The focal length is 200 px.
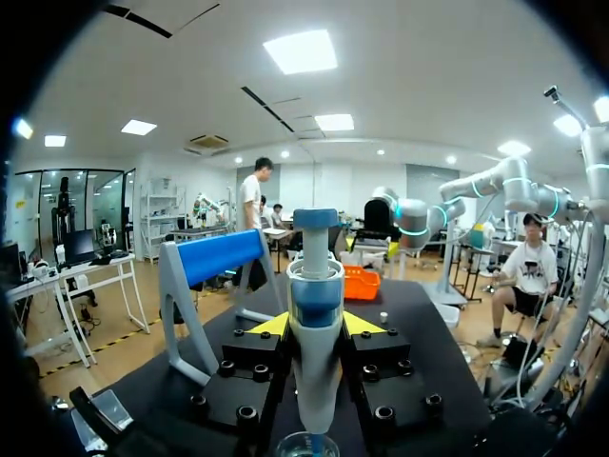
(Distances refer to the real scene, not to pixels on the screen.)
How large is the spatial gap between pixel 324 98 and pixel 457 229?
477.9 cm

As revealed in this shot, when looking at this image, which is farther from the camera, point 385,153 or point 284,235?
point 385,153

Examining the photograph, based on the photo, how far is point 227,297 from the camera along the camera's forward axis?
91.60 inches

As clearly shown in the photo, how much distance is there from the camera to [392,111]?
245.0 cm

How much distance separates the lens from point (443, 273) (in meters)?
2.278

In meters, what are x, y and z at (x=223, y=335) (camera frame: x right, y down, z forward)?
(-0.239, 0.254, 0.446)

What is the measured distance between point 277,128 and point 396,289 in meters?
3.525

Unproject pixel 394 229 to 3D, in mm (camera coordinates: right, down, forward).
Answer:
(201, -21, 483)

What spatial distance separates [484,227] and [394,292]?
393.3 centimetres

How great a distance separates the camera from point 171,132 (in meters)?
2.678

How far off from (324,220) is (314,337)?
2.07 inches

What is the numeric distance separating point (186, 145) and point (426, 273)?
5.695 meters

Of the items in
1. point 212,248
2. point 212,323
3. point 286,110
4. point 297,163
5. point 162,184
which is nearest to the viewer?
point 212,248

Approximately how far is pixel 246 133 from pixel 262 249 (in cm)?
381.7

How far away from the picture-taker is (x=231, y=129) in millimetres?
3163

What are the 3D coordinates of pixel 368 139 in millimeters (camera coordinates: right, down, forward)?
(1092, -1996, 3637)

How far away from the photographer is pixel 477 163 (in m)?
3.637

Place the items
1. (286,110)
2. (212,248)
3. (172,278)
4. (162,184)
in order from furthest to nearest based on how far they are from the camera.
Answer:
(162,184) → (286,110) → (212,248) → (172,278)

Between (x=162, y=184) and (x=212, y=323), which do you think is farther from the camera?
(x=162, y=184)

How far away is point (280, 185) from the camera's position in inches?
233.79

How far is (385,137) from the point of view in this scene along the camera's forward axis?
3.552 metres

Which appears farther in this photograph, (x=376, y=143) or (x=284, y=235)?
(x=376, y=143)

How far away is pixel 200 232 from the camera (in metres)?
2.842
